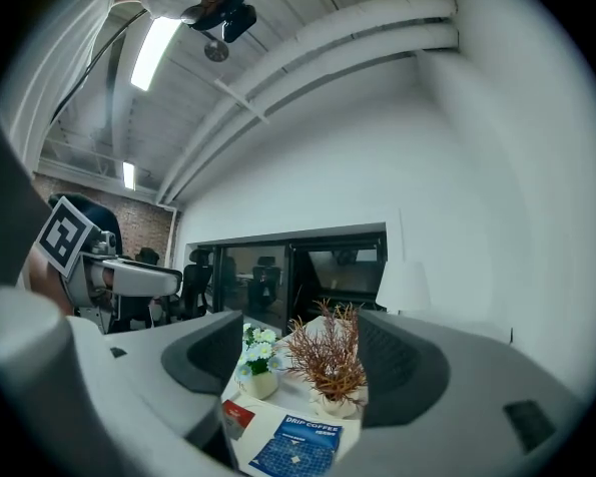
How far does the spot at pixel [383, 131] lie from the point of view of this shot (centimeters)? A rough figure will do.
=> 86 cm or so.
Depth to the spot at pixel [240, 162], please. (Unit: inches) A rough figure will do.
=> The camera is 74 in from the spot at pixel [240, 162].
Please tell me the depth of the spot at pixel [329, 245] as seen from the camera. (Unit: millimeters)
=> Depth: 1282 mm.
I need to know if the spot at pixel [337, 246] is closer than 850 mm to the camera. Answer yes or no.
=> no
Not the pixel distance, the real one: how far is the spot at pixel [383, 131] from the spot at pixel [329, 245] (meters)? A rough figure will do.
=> Around 0.99 m.
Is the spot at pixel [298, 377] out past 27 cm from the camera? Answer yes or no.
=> yes
